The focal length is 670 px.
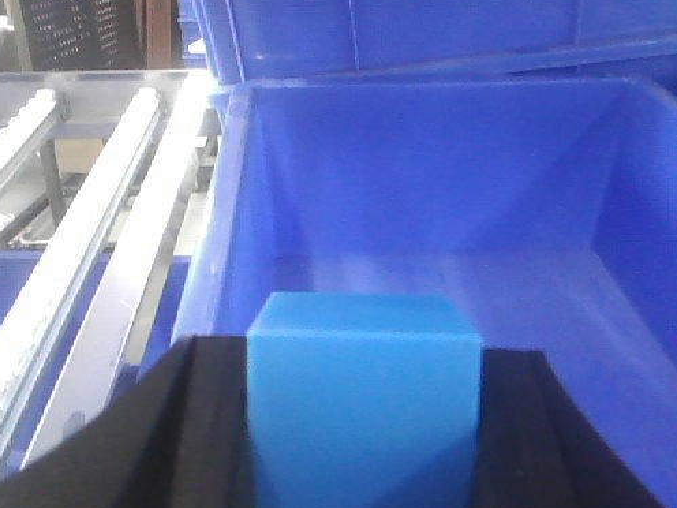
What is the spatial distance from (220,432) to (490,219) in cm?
56.6

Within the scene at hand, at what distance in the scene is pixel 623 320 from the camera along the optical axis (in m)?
0.570

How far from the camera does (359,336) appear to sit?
0.315 feet

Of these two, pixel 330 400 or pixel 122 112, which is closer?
pixel 330 400

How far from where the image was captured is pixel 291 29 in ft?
1.866

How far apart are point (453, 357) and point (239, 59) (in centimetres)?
52.2

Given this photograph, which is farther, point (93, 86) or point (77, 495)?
point (93, 86)

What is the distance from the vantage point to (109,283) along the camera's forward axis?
0.578m

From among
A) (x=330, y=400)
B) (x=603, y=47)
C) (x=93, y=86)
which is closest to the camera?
(x=330, y=400)

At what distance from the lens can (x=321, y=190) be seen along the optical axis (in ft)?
1.987

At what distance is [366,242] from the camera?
0.636 meters

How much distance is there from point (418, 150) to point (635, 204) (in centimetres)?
18.9

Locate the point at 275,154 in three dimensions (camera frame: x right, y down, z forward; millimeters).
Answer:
(-55, -86, 584)

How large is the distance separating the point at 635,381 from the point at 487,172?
215 mm

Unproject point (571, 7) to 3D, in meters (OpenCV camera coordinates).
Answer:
(0.199, -0.211, 0.573)

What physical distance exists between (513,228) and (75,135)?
716 mm

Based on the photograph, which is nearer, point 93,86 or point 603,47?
point 603,47

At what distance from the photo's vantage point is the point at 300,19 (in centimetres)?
56.6

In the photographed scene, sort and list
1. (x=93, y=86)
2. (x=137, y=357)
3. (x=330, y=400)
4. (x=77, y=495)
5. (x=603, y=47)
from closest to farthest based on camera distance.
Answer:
(x=77, y=495)
(x=330, y=400)
(x=137, y=357)
(x=603, y=47)
(x=93, y=86)

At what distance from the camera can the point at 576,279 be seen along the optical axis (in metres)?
0.617

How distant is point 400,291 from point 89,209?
0.370m

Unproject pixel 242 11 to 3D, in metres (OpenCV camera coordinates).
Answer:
(-0.080, -0.202, 0.560)

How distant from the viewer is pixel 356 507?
104mm
